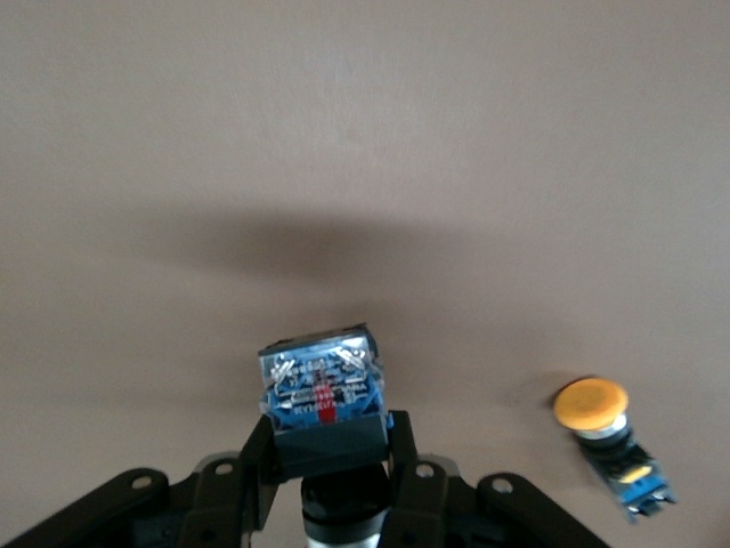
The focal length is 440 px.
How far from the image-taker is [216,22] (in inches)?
8.42

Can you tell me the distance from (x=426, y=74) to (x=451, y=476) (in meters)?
0.189

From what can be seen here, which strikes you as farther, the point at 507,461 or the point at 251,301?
the point at 507,461

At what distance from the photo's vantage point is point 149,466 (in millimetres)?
264

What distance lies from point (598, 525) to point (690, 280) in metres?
0.172

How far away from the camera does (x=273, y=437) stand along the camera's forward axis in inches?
5.46

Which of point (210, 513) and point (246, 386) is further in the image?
point (246, 386)

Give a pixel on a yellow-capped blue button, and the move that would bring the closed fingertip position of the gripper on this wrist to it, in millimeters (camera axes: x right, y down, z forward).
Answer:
[599,417], offset (137, 18, 76)

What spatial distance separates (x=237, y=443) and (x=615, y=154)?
10.71 inches

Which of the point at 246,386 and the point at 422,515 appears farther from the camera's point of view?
the point at 246,386

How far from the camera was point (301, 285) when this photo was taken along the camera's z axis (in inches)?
9.65

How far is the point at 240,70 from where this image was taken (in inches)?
8.63

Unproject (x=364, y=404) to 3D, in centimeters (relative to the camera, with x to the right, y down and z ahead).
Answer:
(-0.1, 3.8, 13.1)

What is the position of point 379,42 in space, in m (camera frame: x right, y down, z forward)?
(0.006, -0.117, 0.220)

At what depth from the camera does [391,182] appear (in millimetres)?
236

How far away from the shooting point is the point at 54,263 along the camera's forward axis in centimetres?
23.4

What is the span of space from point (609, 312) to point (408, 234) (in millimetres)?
129

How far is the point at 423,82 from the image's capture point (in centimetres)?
22.6
